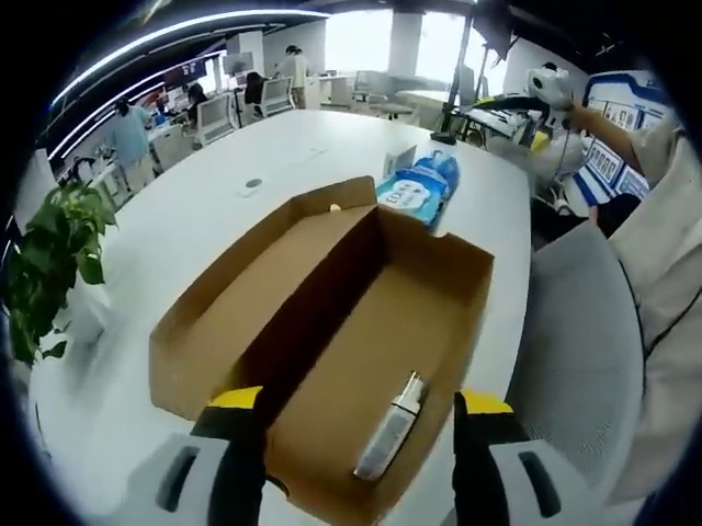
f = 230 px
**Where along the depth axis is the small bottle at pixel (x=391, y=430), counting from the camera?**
179 mm

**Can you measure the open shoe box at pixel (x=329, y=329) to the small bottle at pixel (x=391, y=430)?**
134 mm

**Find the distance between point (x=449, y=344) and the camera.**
257 mm

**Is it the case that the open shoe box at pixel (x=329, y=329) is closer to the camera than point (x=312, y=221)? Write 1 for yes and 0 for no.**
1

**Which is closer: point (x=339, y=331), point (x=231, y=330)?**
point (x=231, y=330)

